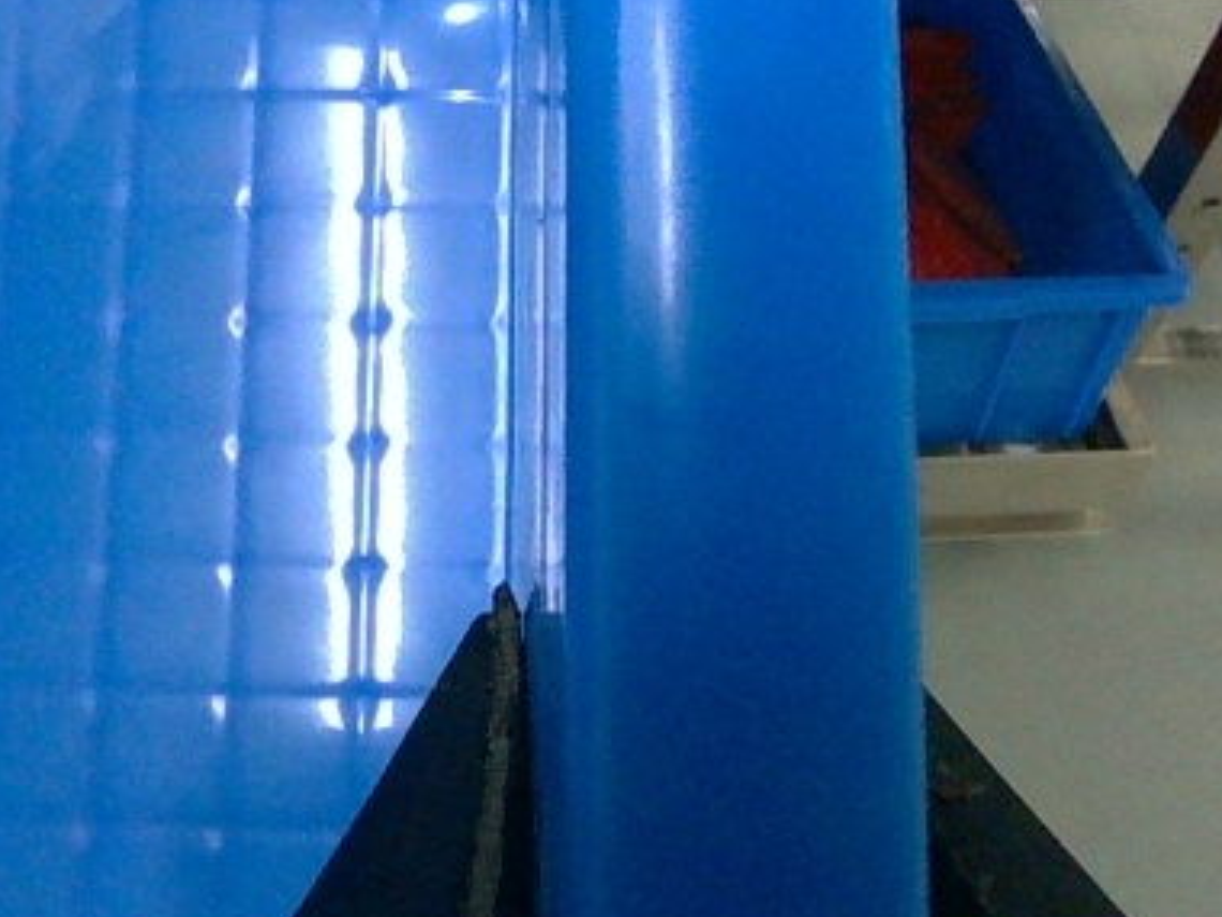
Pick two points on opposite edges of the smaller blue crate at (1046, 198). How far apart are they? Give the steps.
Real span ≈ 34.7 cm
Edges: (1039, 25), (1056, 439)
Span in pixels = √((1056 - 1039)² + (439 - 25)²) = 414 px
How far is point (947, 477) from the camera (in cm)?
99.3
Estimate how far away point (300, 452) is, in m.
0.22
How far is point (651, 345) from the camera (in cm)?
6.5
